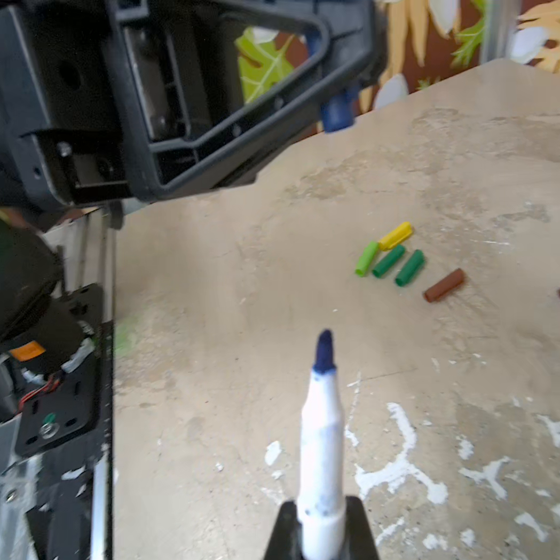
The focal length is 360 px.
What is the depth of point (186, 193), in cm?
12.3
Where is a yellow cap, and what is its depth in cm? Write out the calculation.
Pixel: (402, 232)
Endpoints: (379, 249), (411, 226)
Span in pixels = sqrt((411 - 379)**2 + (249 - 226)**2) = 39 px
True span ~ 4.3 cm
Depth = focal length * true span / span in pixels = 360 * 4.3 / 39 = 39.7 cm
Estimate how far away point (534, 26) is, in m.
0.600
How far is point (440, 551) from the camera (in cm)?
21.4
